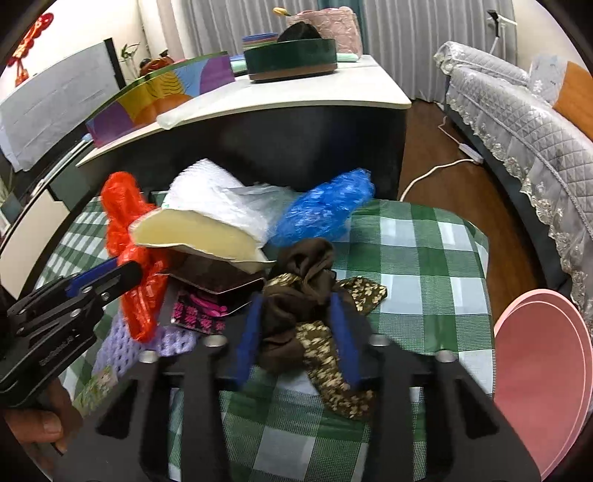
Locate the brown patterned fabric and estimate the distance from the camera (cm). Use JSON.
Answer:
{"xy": [308, 282], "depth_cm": 12.2}

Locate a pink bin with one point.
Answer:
[541,363]

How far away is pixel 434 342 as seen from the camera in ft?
0.395

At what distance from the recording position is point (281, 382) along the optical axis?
12.3cm

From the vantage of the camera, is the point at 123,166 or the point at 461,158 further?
the point at 461,158

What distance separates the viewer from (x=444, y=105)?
3.526 ft

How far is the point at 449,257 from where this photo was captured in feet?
0.523

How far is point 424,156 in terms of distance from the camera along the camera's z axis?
33.22 inches

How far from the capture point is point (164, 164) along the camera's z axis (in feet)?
0.811

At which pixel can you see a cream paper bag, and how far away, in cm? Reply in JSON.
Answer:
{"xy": [200, 237], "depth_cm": 9.9}

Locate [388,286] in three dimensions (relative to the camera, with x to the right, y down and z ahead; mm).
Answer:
(67, 32, 155)

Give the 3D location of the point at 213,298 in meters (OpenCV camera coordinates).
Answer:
(-0.054, 0.035, 0.138)

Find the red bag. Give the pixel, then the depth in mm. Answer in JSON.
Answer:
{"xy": [126, 208], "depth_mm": 154}

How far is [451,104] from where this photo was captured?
94.2cm

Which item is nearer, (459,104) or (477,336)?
(477,336)

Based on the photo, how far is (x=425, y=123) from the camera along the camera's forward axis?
43.71 inches

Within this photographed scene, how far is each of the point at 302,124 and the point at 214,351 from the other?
17.7 centimetres

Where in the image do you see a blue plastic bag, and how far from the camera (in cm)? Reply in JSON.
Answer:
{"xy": [326, 208], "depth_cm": 13.4}

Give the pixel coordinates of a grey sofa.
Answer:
(519, 111)

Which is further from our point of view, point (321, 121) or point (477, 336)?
point (321, 121)

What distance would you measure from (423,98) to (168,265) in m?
2.183

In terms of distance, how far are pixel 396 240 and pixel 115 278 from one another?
0.717 ft

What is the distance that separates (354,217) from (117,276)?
7.89 inches
